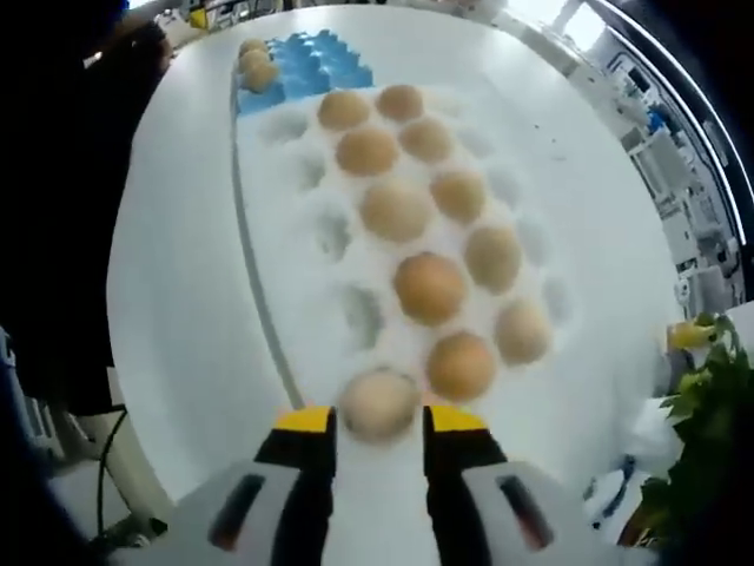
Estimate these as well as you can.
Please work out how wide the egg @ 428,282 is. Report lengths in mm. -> About 37 mm.
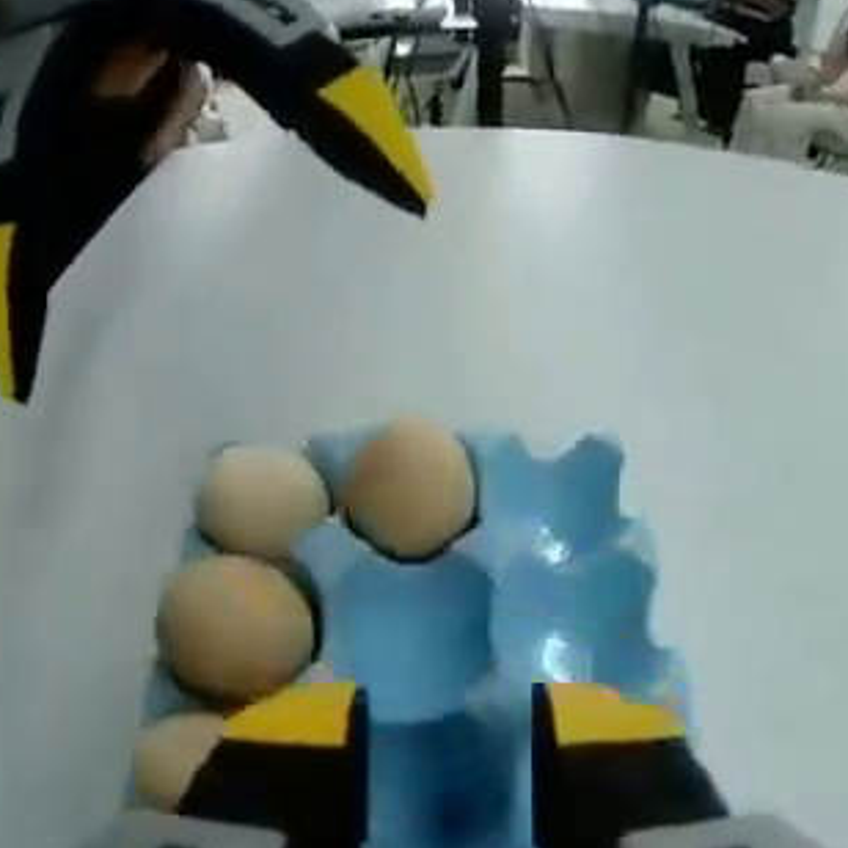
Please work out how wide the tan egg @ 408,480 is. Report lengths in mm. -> About 40 mm.
